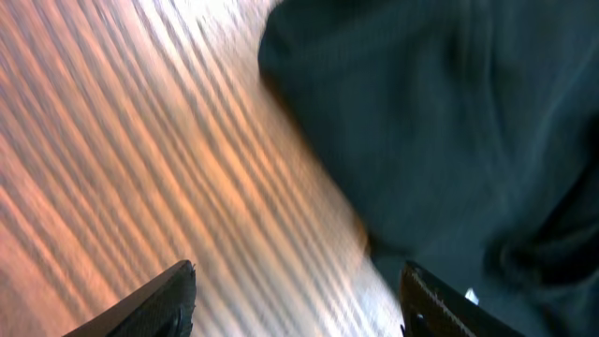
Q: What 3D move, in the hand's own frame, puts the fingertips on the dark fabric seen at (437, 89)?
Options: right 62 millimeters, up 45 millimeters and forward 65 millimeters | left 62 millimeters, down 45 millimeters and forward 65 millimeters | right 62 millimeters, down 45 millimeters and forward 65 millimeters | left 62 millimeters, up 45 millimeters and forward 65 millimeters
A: right 62 millimeters, up 45 millimeters and forward 65 millimeters
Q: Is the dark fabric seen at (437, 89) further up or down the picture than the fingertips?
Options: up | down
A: up
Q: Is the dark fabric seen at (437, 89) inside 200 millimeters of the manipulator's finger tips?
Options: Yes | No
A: Yes
